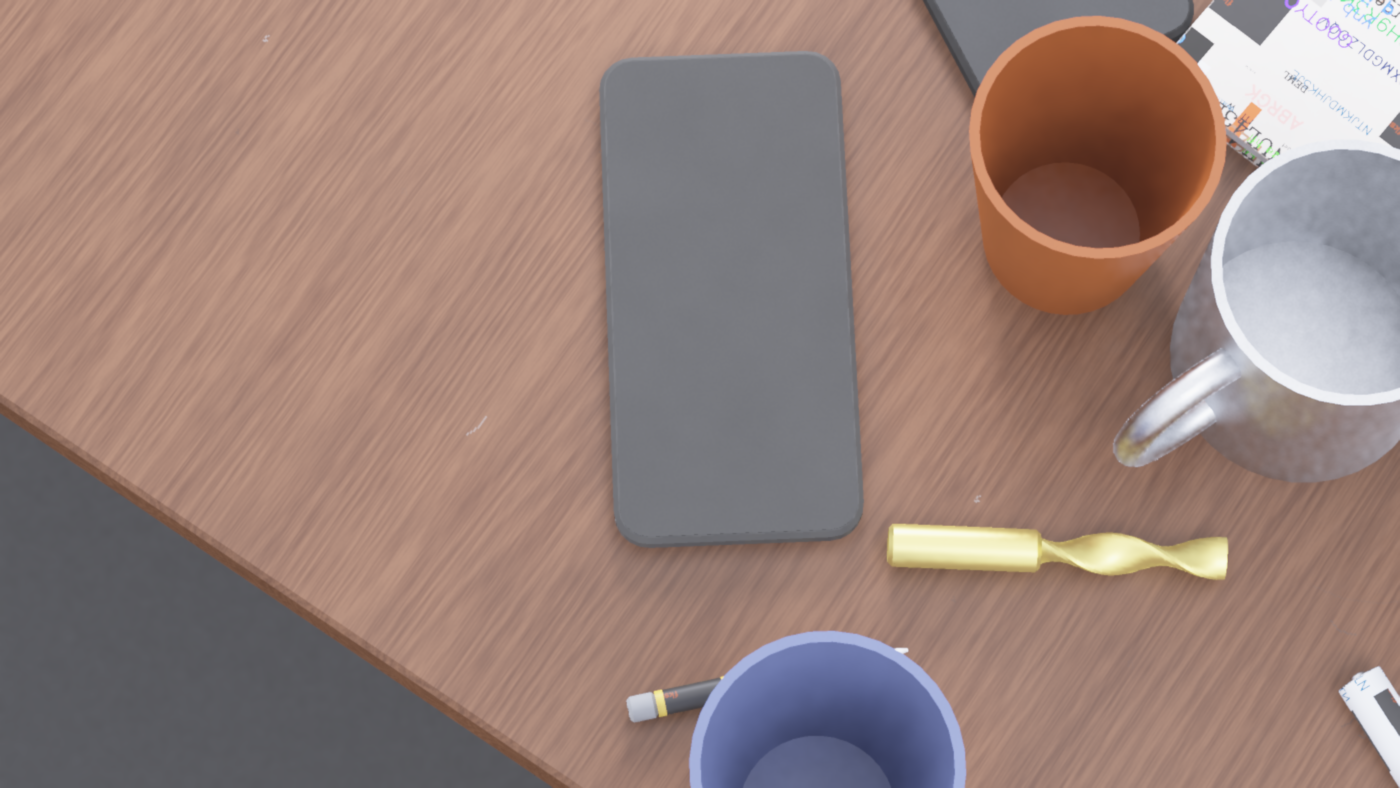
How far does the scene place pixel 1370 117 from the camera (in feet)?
3.525

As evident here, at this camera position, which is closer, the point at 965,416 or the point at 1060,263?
the point at 1060,263

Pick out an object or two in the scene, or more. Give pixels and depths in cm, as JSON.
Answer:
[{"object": "phone", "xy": [729, 300], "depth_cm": 106.1}]

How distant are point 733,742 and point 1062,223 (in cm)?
20.4

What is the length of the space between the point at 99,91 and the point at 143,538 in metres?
0.803

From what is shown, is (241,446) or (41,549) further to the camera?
(41,549)

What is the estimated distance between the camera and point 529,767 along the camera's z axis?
3.442ft

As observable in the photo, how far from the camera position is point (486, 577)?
1046 mm

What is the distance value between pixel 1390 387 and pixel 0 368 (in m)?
0.428

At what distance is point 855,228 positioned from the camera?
1.076 metres

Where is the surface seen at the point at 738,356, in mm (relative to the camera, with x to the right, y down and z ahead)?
(12, -12, 1057)

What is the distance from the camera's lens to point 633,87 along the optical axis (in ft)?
3.544

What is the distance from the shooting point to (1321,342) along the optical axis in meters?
1.062

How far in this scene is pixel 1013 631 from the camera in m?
1.042

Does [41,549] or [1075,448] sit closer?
[1075,448]

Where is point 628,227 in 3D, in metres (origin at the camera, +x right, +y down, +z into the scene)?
(-0.022, -0.052, 1.068)

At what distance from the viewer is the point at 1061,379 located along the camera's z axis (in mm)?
1063

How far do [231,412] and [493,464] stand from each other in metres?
0.083
